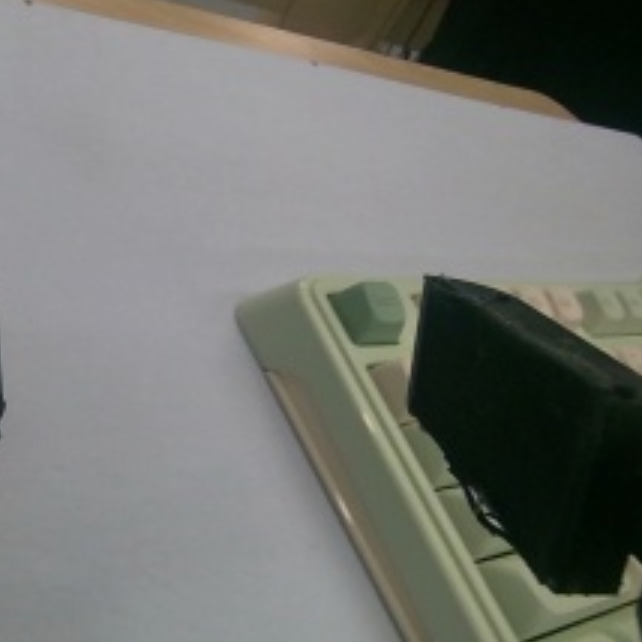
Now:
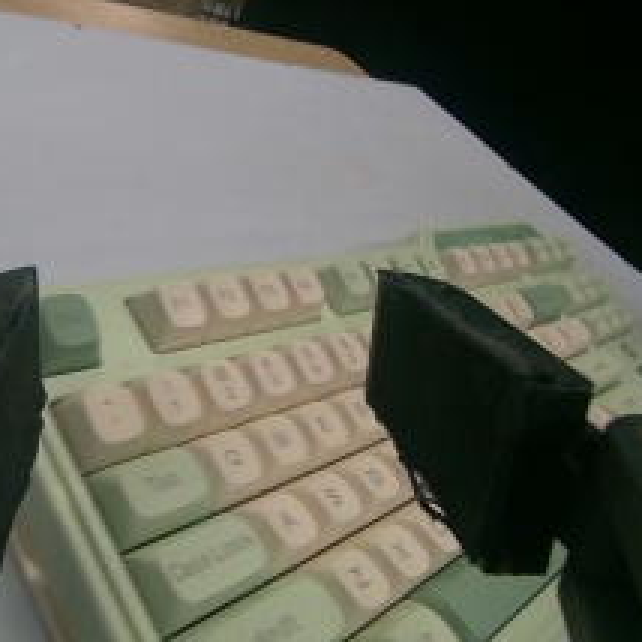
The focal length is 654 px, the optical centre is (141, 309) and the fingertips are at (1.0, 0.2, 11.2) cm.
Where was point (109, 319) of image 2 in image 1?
[408, 306]
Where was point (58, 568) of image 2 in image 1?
[379, 497]
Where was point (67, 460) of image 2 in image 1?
[385, 411]
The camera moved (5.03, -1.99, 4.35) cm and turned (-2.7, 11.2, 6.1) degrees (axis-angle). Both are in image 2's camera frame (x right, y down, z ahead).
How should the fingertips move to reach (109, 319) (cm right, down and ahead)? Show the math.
Match in image 1: (408, 306)
Lens distortion: small
Without the rotation = (408, 306) rotated by (2.7, -11.2, -6.1) degrees = (266, 256)
Shift in x = 266 − 109 = 157 px
Pixels from centre = 266 − 141 = 125 px
Depth = (focal length × move right − pixels from centre × move ahead) ÷ shift = (654 × 5.03 − 125 × 4.35) ÷ 157 = (3289.62 − 543.75) ÷ 157 = 2745.87 ÷ 157 = 17.5 cm
Right of the camera = (x − centre x) × depth ÷ focal length = (109 − 141) × 17.5 ÷ 654 = -0.9 cm
Down from the camera = (y − centre y) × depth ÷ focal length = (319 − 309) × 17.5 ÷ 654 = 0.3 cm
Offset = (right, down, depth) − fingertips = (-0.9, 0.3, 17.5) − (1.0, 0.2, 11.2) = (-1.9, 0.1, 6.3) cm
Is that point where the fingertips would close? no
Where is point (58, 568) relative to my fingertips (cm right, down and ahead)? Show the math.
Match in image 1: (379, 497)
Lens distortion: small
Without the rotation = (379, 497) rotated by (2.7, -11.2, -6.1) degrees = (256, 437)
Shift in x = 256 − 58 = 198 px
Pixels from centre = 256 − 141 = 115 px
Depth = (focal length × move right − pixels from centre × move ahead) ÷ shift = (654 × 5.03 − 115 × 4.35) ÷ 198 = (3289.62 − 500.25) ÷ 198 = 2789.37 ÷ 198 = 14.1 cm
Right of the camera = (x − centre x) × depth ÷ focal length = (58 − 141) × 14.1 ÷ 654 = -1.8 cm
Down from the camera = (y − centre y) × depth ÷ focal length = (568 − 309) × 14.1 ÷ 654 = 5.6 cm
Offset = (right, down, depth) − fingertips = (-1.8, 5.6, 14.1) − (1.0, 0.2, 11.2) = (-2.8, 5.4, 2.9) cm
Is that point where the fingertips would close? no
